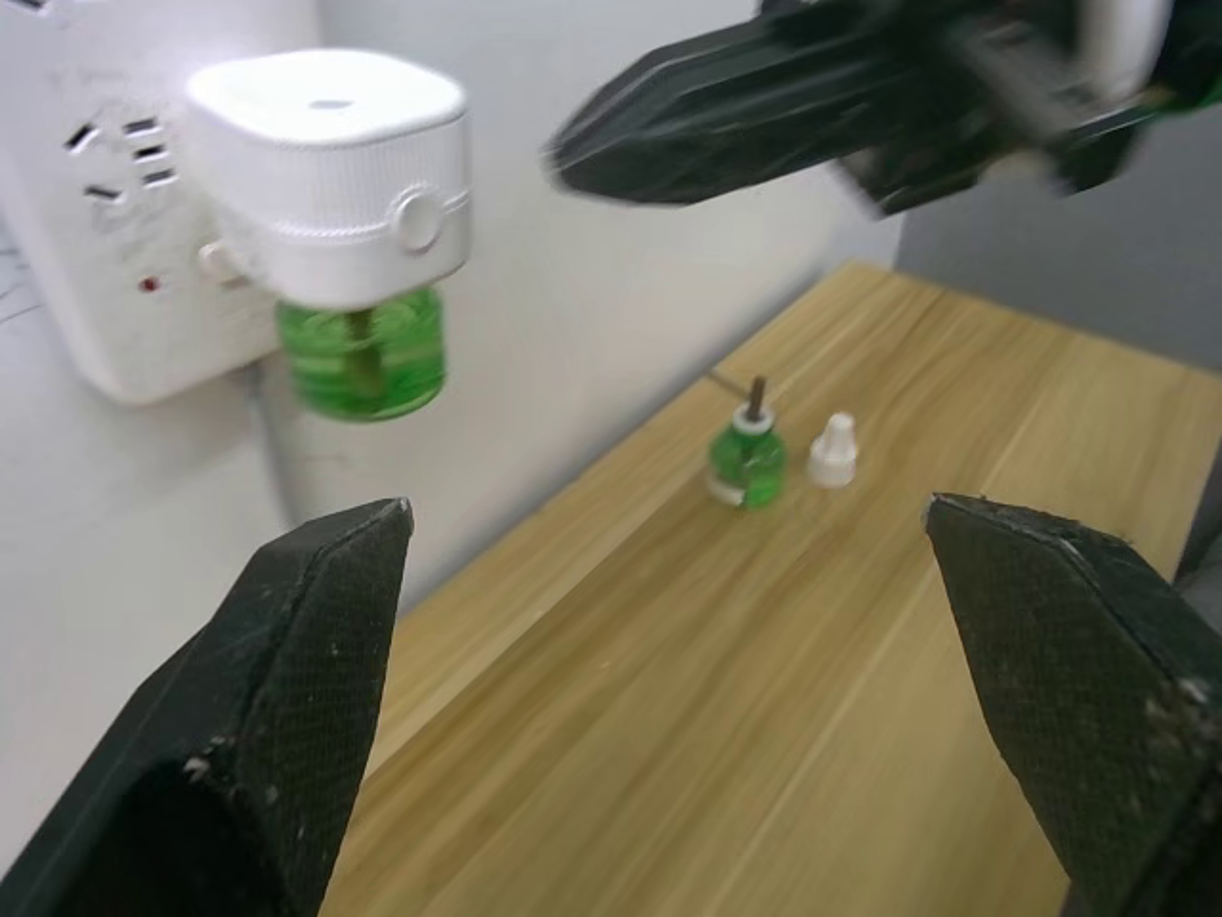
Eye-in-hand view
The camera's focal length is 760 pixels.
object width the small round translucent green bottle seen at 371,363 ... 39 mm
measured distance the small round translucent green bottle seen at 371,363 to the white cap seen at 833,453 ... 294 mm
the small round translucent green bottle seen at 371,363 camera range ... 195 mm
